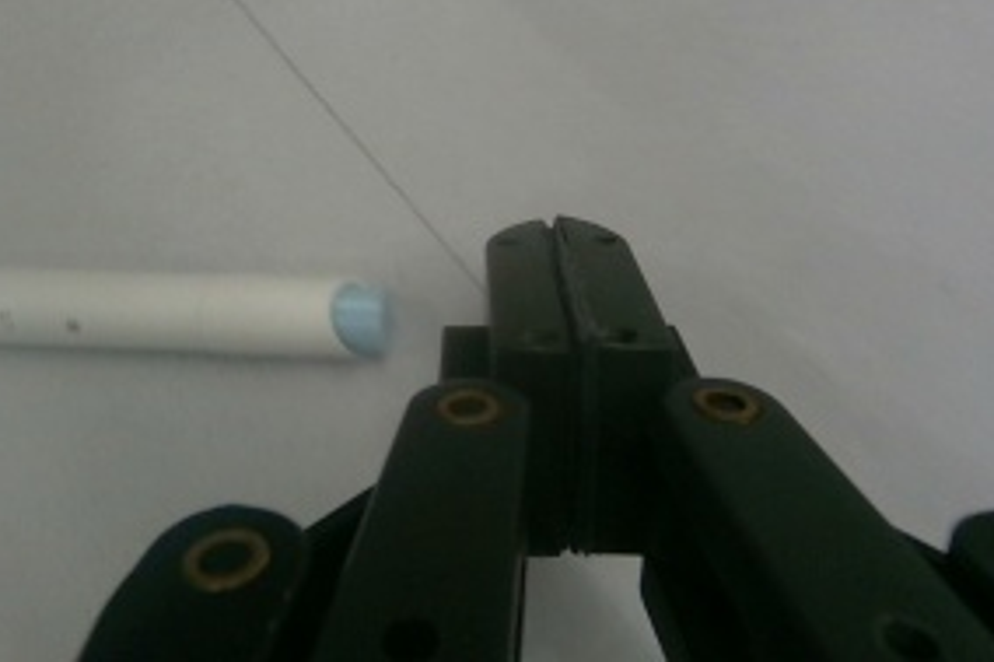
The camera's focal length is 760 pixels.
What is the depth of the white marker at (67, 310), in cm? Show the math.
True size ≈ 1.2 cm
Edges: (66, 346), (69, 272)
Size in the image = √((69 − 66)² + (346 − 272)²) = 74 px
Distance from the camera = focal length × true size / size in the image = 760 × 1.2 / 74 = 12.3 cm
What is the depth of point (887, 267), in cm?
12.9
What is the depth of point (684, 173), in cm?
13.8
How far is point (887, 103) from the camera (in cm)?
14.2
